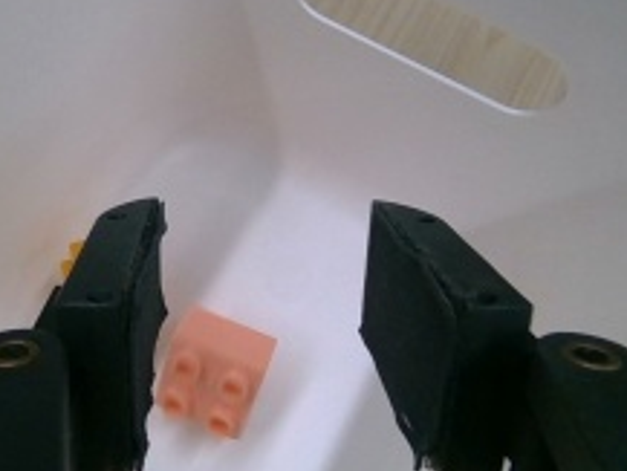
(1) Determine the distance from the point at (x=281, y=177) to the bin floor at (x=261, y=284).
Solution: Approx. 0.047 m.
(2) Judge whether the bin floor at (x=261, y=284) lies more than 0.54 m away from the camera. Reply YES or NO.
Solution: NO.
(3) How far off is the point at (x=212, y=273) from whoever took this picture?
Solution: Approx. 0.246 m.
(4) From where this photo was taken, how far away is the pale pink brick at (x=221, y=371)?
Solution: Approx. 0.213 m.
(5) Of the point at (x=281, y=177) and the point at (x=229, y=322), which one is farther from the camera?
Solution: The point at (x=281, y=177).
